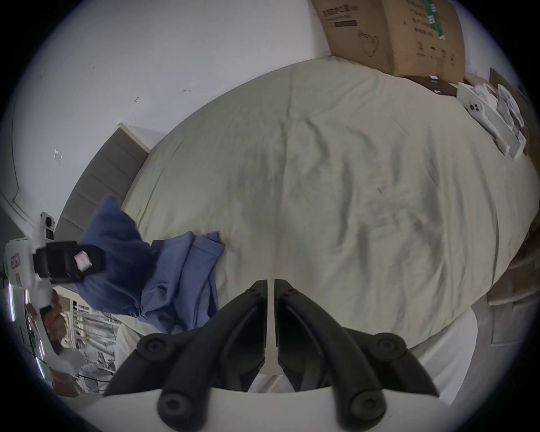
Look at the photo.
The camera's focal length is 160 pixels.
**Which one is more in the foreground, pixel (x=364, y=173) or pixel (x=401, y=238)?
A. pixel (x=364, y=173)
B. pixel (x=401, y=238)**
B. pixel (x=401, y=238)

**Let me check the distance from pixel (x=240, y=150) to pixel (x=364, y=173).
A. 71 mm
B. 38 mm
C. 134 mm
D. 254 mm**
D. 254 mm

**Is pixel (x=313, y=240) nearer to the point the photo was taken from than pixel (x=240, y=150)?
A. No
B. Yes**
B. Yes

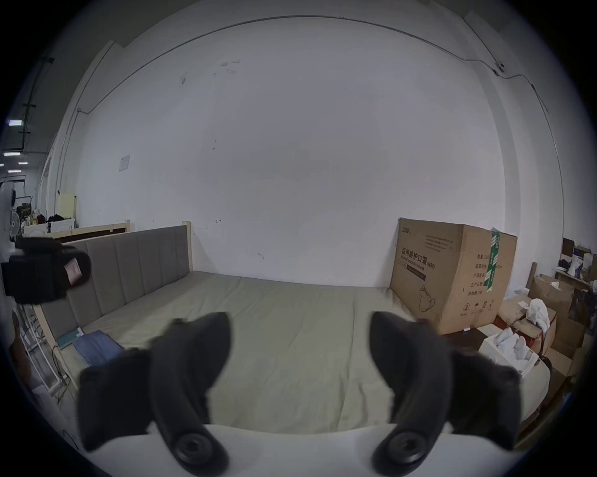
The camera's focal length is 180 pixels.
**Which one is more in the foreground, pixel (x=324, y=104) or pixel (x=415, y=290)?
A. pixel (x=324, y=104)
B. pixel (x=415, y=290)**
B. pixel (x=415, y=290)

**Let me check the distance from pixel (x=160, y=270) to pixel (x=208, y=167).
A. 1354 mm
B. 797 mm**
B. 797 mm

